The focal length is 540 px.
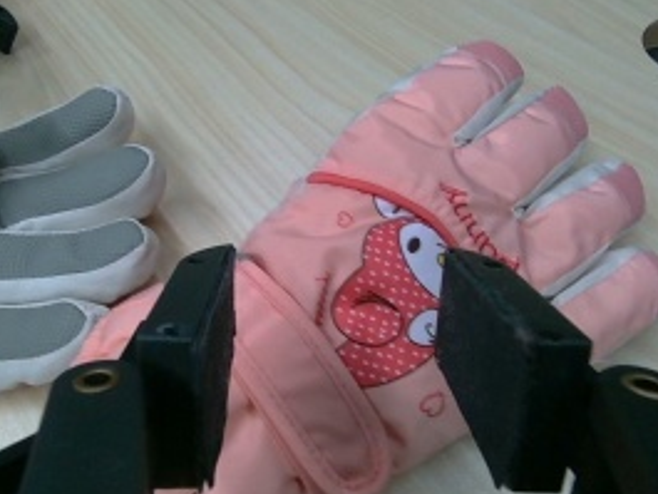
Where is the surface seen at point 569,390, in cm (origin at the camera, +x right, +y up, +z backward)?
(3.0, -1.8, -6.9)

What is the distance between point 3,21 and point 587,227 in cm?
28.6

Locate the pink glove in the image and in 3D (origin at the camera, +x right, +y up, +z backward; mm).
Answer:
(405, 274), at (20, -7, -142)

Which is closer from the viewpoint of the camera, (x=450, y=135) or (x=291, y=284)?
(x=291, y=284)

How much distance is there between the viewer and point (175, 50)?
10.81 inches

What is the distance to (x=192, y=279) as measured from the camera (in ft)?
0.285

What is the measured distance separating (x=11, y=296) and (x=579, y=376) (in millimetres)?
174

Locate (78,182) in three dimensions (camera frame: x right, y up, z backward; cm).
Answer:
(-9.2, 2.4, -19.1)

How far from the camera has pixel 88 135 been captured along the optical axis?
0.206 meters

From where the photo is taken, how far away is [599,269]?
0.575ft

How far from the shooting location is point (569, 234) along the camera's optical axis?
6.81 inches

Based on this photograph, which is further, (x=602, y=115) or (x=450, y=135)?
(x=602, y=115)

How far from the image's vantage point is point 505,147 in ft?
0.562

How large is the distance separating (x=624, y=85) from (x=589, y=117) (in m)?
0.027

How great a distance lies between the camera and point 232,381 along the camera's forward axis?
0.414ft

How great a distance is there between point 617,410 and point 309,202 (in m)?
0.104

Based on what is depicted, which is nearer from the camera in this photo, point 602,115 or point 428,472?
point 428,472

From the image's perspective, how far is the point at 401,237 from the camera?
145mm
